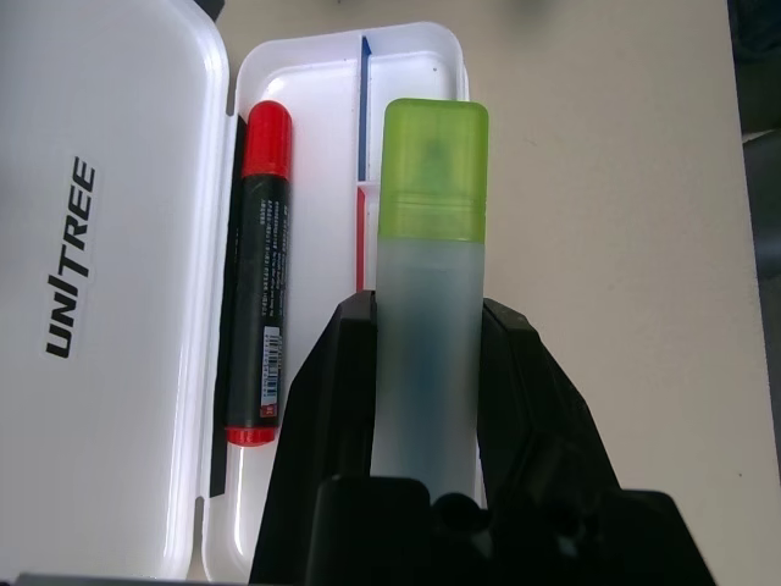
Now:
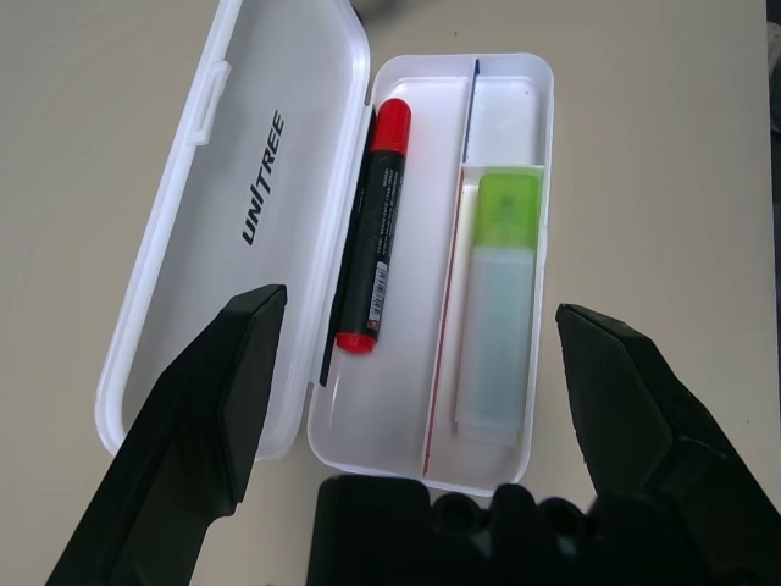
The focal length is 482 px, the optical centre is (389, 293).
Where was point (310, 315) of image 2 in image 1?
[187, 412]
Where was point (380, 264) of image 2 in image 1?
[268, 329]
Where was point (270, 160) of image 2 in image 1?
[79, 231]
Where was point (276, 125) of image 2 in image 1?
[80, 178]
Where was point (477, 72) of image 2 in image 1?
[368, 52]
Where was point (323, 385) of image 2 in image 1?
[220, 493]
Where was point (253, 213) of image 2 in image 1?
[61, 312]
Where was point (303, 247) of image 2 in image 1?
[161, 328]
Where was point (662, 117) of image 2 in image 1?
[603, 89]
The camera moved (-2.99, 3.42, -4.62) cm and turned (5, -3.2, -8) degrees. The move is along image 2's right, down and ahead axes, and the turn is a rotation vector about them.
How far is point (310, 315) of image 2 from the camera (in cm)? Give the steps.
Same point in image 1: (187, 412)
Lens distortion: small
Corrected for the turn = (187, 412) rotated by (-5, 3.2, 8) degrees = (196, 427)
Disparity in x = 196 − 310 = -114 px
Pixels from centre = 196 − 389 = -193 px
Depth = (focal length × move right − pixels from centre × move ahead) ÷ disparity = (482 × (-2.99) − (-193) × (-4.62)) ÷ (-114) = (-1441.18 − 891.66) ÷ (-114) = -2332.84 ÷ (-114) = 20.5 cm
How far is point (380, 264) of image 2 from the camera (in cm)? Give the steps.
Same point in image 1: (268, 329)
Lens distortion: small
Corrected for the turn = (268, 329) rotated by (-5, 3.2, 8) degrees = (289, 355)
Disparity in x = 289 − 380 = -91 px
Pixels from centre = 289 − 389 = -100 px
Depth = (focal length × move right − pixels from centre × move ahead) ÷ disparity = (482 × (-2.99) − (-100) × (-4.62)) ÷ (-91) = (-1441.18 − 462) ÷ (-91) = -1903.18 ÷ (-91) = 20.9 cm
